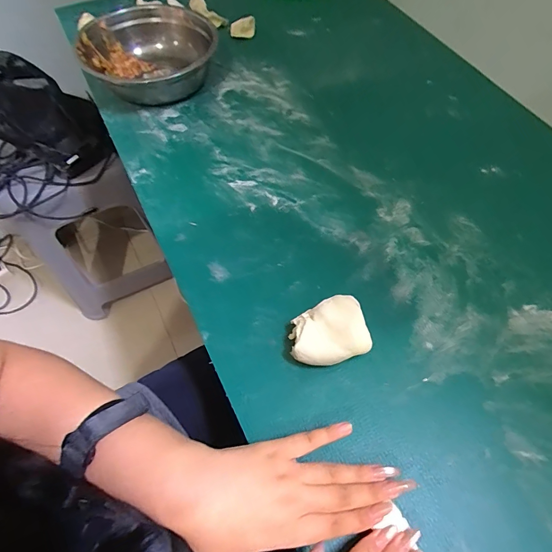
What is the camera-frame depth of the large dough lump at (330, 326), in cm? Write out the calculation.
Edges: (290, 353), (367, 325)
Real size across the line of sight: about 8.2 cm
Size in pixels = sqrt((367 - 290)^2 + (353 - 325)^2) = 82 px
Focal length: about 360 px
Distance from the camera = focal length * real size / size in pixels = 360 * 8.2 / 82 = 36.0 cm
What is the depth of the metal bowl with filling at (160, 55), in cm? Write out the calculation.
Edges: (75, 47), (217, 47)
Real size across the line of sight: about 22.1 cm
Size in pixels = 217 - 75 = 142 px
Distance from the camera = focal length * real size / size in pixels = 360 * 22.1 / 142 = 56.0 cm
